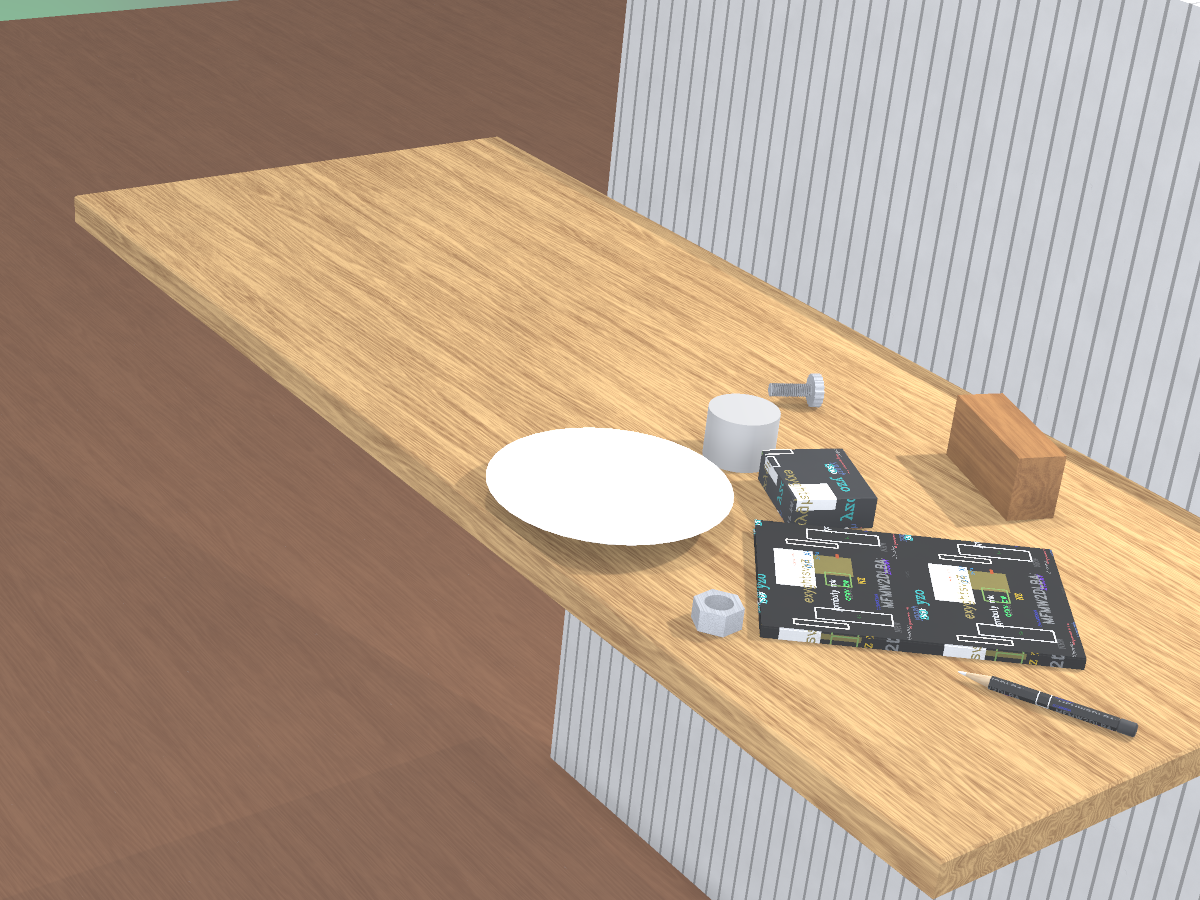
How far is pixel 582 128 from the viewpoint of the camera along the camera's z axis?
5.397m

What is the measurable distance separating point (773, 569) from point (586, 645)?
4.147ft

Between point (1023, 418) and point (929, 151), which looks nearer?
point (1023, 418)

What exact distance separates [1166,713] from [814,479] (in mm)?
333

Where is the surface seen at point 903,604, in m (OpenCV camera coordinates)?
(0.216, 0.110, 1.469)

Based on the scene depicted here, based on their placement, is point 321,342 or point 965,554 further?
point 321,342

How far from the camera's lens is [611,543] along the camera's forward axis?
58.39 inches

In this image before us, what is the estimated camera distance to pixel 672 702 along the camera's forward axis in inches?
102.69

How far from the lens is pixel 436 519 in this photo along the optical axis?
3448 mm

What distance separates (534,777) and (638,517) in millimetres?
1334

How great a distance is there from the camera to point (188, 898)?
8.316 feet

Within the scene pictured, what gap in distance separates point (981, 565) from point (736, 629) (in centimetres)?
21.7

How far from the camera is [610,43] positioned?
615.0 centimetres

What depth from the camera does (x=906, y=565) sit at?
1520 mm

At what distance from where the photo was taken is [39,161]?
15.728 ft

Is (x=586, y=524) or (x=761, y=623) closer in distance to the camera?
(x=761, y=623)

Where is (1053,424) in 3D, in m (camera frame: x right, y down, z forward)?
(0.439, -0.025, 2.000)
